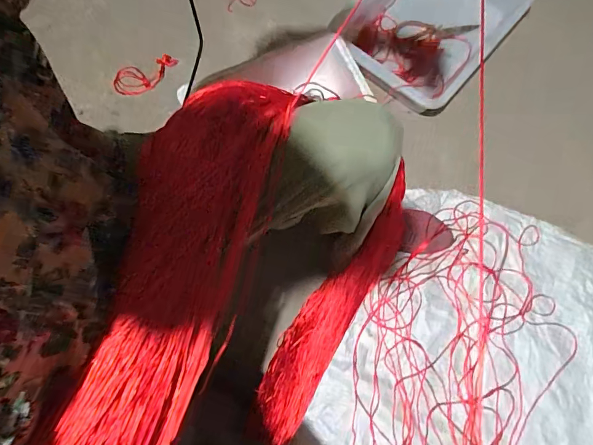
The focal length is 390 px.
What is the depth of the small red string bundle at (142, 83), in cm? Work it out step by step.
Edge pixels: (112, 85), (178, 63)
Physical span across the line of sight ≈ 16.1 cm
Span in the image = √((178 - 112)² + (85 - 63)²) = 70 px
Depth = focal length · physical span / span in the image = 390 · 16.1 / 70 = 89.7 cm
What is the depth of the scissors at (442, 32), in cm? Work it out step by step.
Edge pixels: (397, 25), (478, 28)
Physical span across the line of sight ≈ 19.0 cm
Span in the image = √((478 - 397)² + (28 - 25)²) = 81 px
Depth = focal length · physical span / span in the image = 390 · 19.0 / 81 = 91.5 cm
